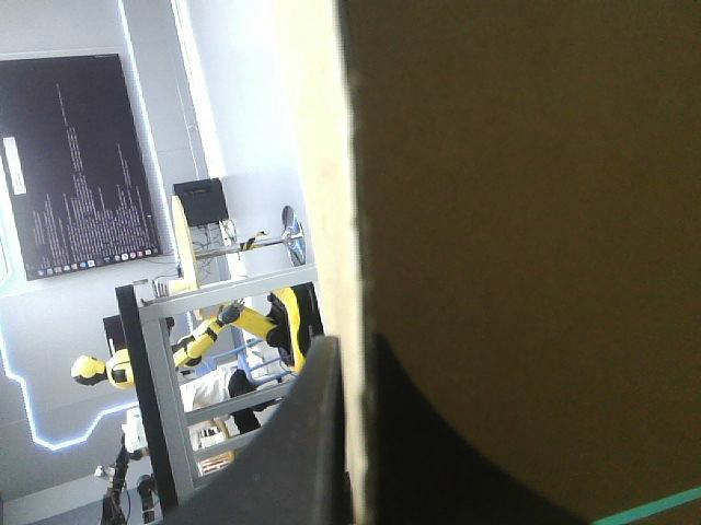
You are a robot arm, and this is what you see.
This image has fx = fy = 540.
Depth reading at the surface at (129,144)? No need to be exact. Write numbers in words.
Twelve feet.

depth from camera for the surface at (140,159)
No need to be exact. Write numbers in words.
Twelve feet.

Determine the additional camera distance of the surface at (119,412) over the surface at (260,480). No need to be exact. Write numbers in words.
Twelve feet.

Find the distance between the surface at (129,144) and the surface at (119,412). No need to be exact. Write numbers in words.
Six feet.

